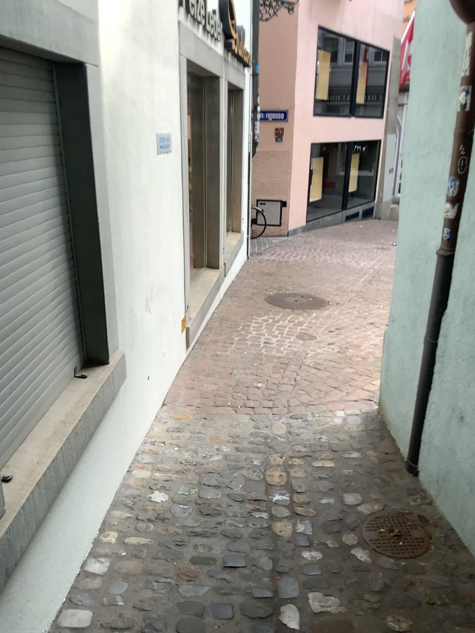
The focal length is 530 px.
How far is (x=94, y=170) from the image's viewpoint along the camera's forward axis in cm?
201

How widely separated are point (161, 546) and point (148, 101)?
2.03 meters

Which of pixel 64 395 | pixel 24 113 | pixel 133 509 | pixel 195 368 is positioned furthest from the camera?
pixel 195 368

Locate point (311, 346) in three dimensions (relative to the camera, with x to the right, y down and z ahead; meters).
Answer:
(0.63, 0.31, 4.41)

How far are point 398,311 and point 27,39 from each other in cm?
227

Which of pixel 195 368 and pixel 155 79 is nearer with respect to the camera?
pixel 155 79

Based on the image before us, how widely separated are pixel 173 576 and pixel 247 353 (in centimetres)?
238

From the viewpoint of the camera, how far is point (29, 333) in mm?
1659

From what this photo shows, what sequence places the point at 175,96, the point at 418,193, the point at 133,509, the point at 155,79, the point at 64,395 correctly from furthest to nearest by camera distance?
the point at 175,96 → the point at 155,79 → the point at 418,193 → the point at 133,509 → the point at 64,395

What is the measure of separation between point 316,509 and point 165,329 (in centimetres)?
149

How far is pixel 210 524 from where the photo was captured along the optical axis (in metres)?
2.23

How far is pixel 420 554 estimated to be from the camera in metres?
2.08

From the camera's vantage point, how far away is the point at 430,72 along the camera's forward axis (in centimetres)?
225

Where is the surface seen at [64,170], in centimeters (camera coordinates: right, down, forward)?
(-62, -50, 188)

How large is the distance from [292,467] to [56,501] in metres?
1.33

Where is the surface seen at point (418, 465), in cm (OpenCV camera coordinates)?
(88, 75, 256)

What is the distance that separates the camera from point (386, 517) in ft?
7.55

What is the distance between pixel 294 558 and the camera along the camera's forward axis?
2.06 metres

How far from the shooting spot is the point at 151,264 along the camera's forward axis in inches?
112

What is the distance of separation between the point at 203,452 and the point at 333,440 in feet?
2.43

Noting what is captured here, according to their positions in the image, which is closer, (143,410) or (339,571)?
(339,571)

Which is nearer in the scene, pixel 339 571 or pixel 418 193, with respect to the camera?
pixel 339 571

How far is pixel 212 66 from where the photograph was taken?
4438 millimetres
